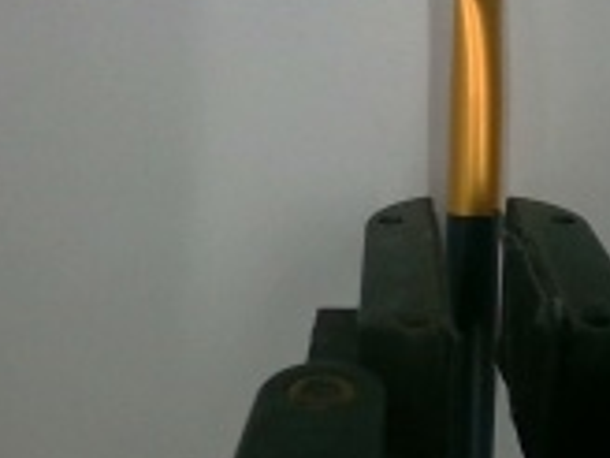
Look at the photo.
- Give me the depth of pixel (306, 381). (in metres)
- 0.06 meters
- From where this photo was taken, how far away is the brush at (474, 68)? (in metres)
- 0.11 meters
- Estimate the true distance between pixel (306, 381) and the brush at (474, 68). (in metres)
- 0.06 meters
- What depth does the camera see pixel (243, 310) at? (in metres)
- 0.12 meters
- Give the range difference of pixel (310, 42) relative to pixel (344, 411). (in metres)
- 0.05 meters
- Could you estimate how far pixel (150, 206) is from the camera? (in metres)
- 0.12 meters
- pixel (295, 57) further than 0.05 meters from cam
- yes
